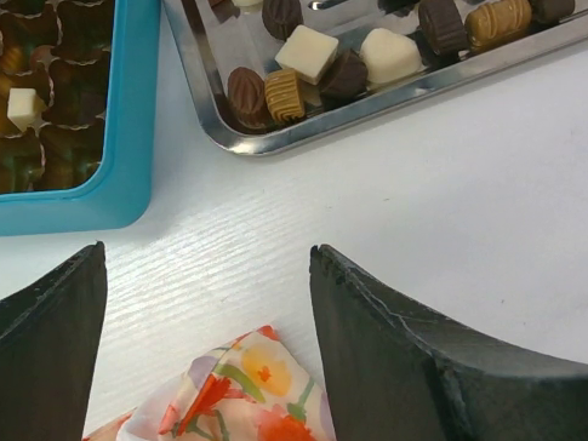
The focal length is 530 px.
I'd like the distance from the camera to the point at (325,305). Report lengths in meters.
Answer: 0.131
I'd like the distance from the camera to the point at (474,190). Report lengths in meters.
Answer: 0.287
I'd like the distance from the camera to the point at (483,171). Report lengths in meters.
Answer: 0.290
